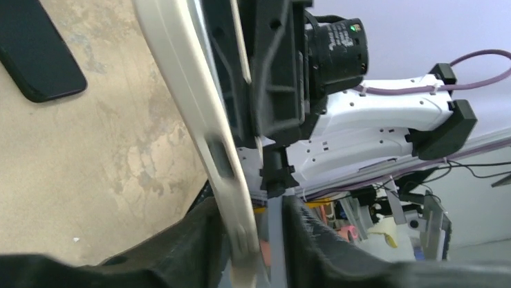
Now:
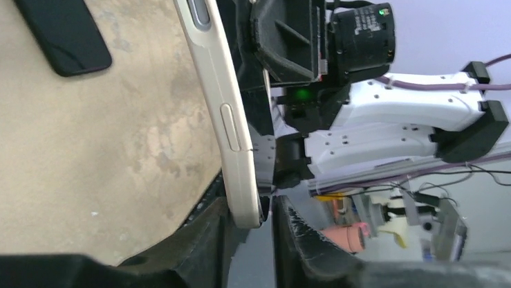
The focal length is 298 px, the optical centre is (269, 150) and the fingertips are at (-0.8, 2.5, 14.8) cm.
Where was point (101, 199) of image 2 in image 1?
[82, 223]
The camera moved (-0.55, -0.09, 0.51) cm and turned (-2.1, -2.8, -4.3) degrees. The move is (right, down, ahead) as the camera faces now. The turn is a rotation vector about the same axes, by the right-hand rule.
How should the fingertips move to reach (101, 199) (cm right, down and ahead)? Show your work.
In image 1: (82, 223)
Lens distortion: small
With the camera's turn undone = (82, 223) rotated by (2.1, 2.8, 4.3) degrees = (99, 196)
Parallax in y = 196 − 199 = -3 px, too small to triangulate
Estimated depth ≈ 32.7 cm
Right of the camera ≈ -18.6 cm
Down from the camera ≈ 5.3 cm
Offset = (right, down, depth) − fingertips = (-18.6, 5.3, 32.7) − (-0.8, 2.5, 14.8) = (-17.8, 2.8, 17.9) cm
Between the fingers? no
